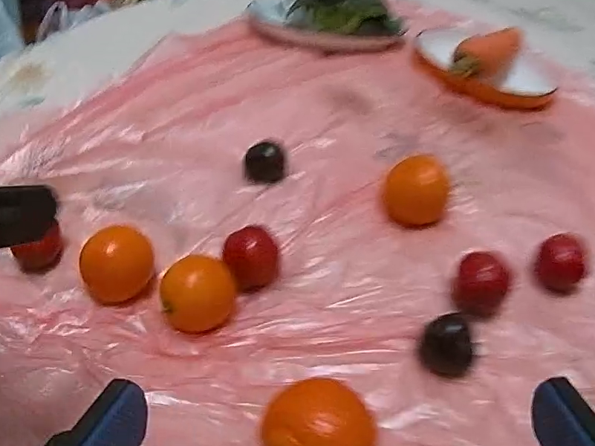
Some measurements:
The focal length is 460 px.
- To grasp the dark plum located at (446, 343), what opening width is needed (metres)?
- It measures about 0.027 meters.
- Looking at this photo, what's the depth of the dark plum located at (446, 343) (metres)?
- 0.200 meters from the camera.
